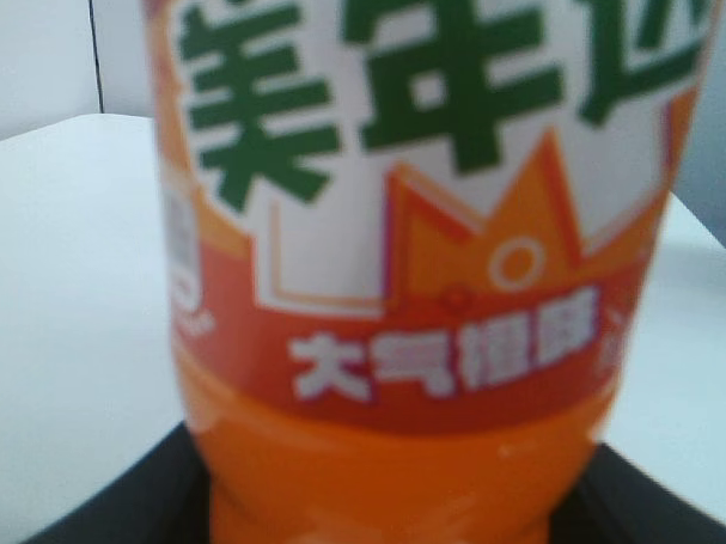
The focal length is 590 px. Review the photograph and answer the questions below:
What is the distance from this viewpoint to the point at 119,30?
0.574 m

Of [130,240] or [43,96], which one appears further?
[43,96]

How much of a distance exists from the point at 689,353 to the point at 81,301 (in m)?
0.290

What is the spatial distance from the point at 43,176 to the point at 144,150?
9.1 centimetres

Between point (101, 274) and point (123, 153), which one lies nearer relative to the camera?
point (101, 274)

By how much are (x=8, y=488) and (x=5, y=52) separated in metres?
0.465

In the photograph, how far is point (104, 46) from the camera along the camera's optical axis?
0.585 metres

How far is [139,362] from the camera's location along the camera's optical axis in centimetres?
25.5

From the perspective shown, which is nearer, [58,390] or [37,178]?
[58,390]

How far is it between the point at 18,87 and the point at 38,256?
0.966 feet

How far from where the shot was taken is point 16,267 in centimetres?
31.7

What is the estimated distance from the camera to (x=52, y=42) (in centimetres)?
55.2

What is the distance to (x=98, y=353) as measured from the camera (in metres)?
0.258

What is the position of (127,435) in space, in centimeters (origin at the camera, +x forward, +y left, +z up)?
(21.8, 8.5, -5.9)

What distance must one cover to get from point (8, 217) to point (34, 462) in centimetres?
22.4

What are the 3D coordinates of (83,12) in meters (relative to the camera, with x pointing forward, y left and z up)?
(0.570, 0.273, 0.254)

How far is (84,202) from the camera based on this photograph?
1.303 ft

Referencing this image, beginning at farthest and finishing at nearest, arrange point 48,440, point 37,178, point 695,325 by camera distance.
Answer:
point 37,178 → point 695,325 → point 48,440

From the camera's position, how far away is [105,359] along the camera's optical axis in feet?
0.837

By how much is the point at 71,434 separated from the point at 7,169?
0.310 metres

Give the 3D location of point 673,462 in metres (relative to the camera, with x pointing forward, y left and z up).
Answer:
(0.215, -0.111, -0.068)

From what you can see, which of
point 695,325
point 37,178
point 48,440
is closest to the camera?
point 48,440

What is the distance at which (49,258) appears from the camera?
328mm
